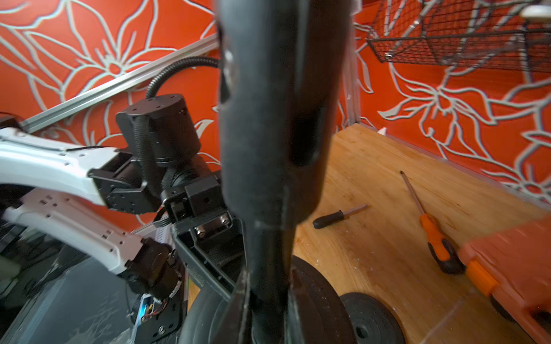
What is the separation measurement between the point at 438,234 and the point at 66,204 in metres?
0.653

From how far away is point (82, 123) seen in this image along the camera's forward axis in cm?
53.7

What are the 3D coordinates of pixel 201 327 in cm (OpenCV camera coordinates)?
(-4.3, 9.4, 12.2)

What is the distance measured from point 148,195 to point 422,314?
43.3 cm

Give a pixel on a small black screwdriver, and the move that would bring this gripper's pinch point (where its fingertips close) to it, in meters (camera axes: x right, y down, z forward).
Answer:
(339, 215), offset (0.171, 0.058, 0.376)

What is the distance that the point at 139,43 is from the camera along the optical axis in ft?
1.660

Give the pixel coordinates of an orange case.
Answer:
(513,262)

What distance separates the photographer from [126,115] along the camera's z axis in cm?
19.0

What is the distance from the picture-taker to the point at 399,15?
48.4cm

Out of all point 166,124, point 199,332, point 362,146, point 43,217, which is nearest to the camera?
point 199,332

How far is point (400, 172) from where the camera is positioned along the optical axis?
0.522m

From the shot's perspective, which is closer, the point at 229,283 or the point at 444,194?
the point at 229,283

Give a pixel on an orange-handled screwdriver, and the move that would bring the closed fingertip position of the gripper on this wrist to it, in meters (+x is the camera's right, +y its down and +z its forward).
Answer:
(432, 232), offset (0.305, 0.063, 0.267)

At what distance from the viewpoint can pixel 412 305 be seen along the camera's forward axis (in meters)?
0.314

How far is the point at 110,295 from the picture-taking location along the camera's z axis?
21.19 inches

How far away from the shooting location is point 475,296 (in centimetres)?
29.8

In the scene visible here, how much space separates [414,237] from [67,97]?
885 mm

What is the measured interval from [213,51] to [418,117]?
623mm

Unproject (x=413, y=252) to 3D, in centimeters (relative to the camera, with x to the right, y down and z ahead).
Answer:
(27.6, 15.3, 36.9)

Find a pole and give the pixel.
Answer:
[274,118]

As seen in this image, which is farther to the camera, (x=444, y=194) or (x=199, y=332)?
(x=444, y=194)
